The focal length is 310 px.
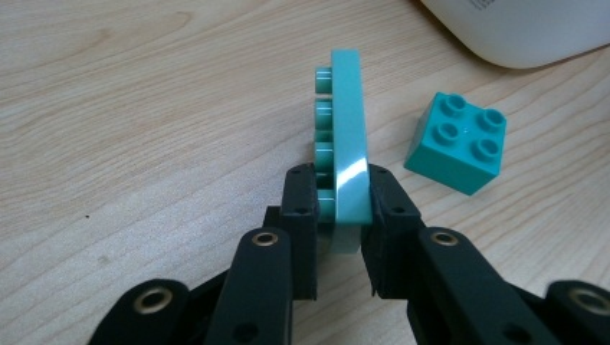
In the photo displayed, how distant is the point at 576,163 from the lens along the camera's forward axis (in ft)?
0.490

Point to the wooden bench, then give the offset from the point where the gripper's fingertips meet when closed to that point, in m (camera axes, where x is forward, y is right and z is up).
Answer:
[144, 108], offset (0.024, -0.081, 0.036)

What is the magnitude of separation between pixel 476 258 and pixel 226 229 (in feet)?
0.275

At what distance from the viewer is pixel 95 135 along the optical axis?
129mm

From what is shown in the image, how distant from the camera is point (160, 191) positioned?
0.120m

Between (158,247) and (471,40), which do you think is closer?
(158,247)

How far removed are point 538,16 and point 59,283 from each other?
0.215 metres

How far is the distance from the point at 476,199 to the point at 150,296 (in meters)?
0.129

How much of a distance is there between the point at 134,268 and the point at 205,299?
0.057 metres

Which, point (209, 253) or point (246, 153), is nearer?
point (209, 253)

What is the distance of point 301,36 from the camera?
0.171 metres

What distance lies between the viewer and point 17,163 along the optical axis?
0.120 metres

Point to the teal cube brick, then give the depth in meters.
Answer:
[456, 143], 0.123 meters

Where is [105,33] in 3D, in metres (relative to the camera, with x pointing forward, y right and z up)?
(0.157, -0.101, 0.071)

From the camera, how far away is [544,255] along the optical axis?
125mm

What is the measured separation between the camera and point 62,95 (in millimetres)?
137

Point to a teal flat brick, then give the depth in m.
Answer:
(348, 151), 0.084 m

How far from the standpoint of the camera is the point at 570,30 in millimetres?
144

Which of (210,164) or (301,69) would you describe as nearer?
(210,164)

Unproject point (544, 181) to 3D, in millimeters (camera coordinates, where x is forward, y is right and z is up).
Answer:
(142, 110, -4)
